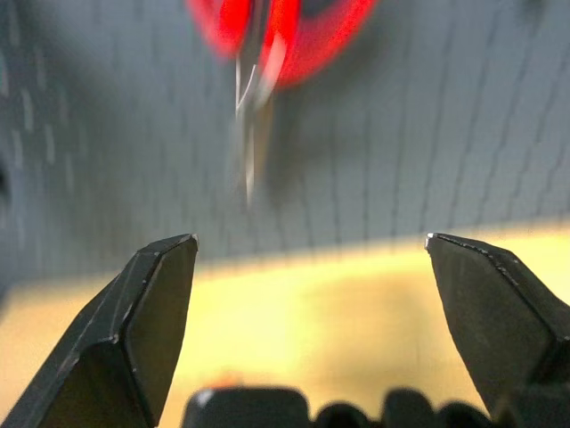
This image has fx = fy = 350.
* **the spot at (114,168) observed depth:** 26.2 cm
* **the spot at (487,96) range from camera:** 21.9 cm
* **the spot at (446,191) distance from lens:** 26.8 cm
